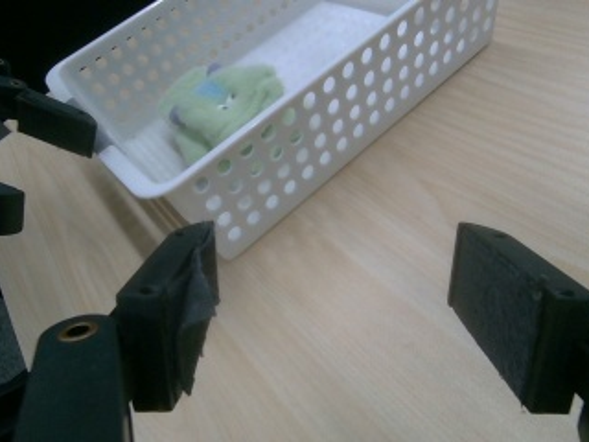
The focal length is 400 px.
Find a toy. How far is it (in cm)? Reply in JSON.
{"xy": [218, 96], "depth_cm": 28.8}
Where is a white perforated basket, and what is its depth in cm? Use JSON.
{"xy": [361, 54], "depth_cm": 22.3}
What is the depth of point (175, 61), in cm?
36.1
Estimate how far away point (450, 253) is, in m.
0.220
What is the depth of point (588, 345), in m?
0.068
